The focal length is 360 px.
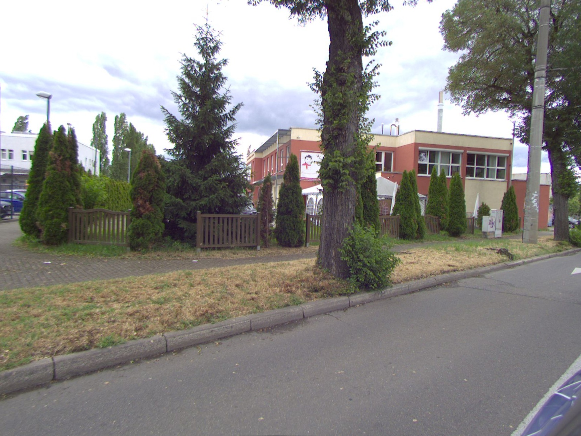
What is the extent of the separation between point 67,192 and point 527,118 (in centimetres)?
2236

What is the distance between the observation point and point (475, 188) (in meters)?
28.1

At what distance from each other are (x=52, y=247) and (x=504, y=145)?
1200 inches

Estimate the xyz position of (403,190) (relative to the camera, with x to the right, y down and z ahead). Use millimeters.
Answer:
(5073, -1197, 16418)

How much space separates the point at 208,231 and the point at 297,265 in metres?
3.71

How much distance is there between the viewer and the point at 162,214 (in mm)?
11102

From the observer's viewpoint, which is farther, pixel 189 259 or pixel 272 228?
pixel 272 228

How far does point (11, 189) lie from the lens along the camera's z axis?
1690 centimetres

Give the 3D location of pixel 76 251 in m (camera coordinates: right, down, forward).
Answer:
(-5.58, 0.83, 9.17)

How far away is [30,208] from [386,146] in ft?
80.7

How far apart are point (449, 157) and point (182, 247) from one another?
23838 millimetres

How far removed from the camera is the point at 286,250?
1117 cm

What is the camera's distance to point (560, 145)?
59.8 feet

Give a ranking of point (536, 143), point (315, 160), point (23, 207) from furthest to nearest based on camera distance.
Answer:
point (536, 143) > point (23, 207) > point (315, 160)

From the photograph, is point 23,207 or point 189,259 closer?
point 189,259

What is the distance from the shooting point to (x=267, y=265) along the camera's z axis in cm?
752

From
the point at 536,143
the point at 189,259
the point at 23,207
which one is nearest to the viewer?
the point at 189,259

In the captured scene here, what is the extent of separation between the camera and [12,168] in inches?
664

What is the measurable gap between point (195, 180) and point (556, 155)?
18.1 m

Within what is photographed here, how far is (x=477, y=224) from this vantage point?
24459 mm

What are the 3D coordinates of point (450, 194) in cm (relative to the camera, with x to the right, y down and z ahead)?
(879, -122, 2019)

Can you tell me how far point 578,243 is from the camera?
18.4 meters

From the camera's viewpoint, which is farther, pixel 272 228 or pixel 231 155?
pixel 272 228
